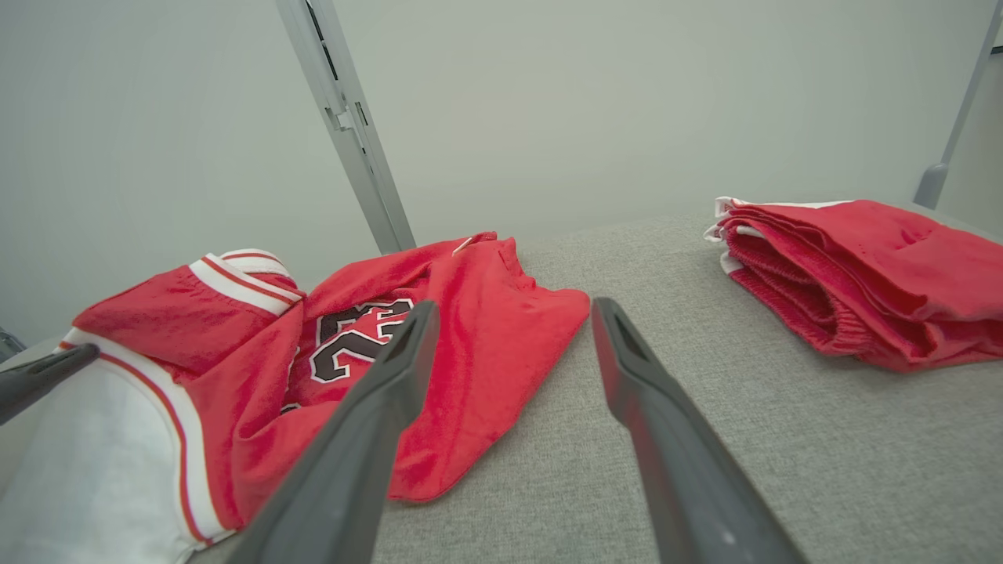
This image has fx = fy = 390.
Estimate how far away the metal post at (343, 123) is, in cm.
65.0
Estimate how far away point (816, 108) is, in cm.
59.5
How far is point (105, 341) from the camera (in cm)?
21.6
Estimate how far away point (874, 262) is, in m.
0.180
